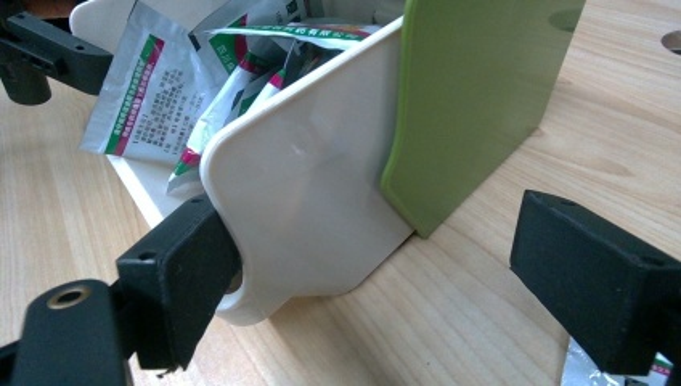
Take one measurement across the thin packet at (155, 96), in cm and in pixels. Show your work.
Physical size ≈ 6.6 cm
Edge pixels: (132, 156), (183, 28)
Apparent size = sqrt((183 - 132)^2 + (156 - 28)^2) = 138 px
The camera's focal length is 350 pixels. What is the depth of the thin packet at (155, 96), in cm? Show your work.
Distance = focal length * physical size / apparent size = 350 * 6.6 / 138 = 16.7 cm
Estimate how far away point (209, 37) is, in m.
0.170
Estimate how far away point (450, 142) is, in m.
0.141
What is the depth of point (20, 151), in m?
0.288
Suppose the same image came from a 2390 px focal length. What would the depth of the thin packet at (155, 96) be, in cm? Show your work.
Distance = focal length * physical size / apparent size = 2390 * 6.6 / 138 = 114.3 cm
